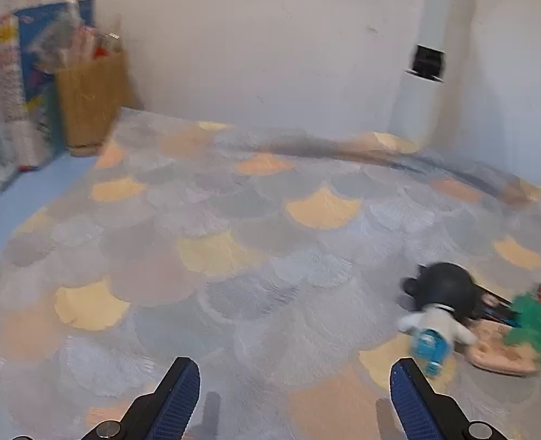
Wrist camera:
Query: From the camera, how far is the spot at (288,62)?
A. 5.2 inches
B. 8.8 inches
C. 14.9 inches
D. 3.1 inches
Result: C
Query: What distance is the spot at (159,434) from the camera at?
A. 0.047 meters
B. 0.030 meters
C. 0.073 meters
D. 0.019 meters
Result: C
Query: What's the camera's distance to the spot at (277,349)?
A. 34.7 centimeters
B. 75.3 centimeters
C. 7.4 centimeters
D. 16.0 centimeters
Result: D
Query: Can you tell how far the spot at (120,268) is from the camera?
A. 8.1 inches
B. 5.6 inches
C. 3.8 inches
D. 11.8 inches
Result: A
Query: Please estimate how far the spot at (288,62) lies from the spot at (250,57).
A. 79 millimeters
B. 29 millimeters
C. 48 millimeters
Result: C
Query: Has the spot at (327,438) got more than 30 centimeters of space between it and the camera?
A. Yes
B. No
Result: B
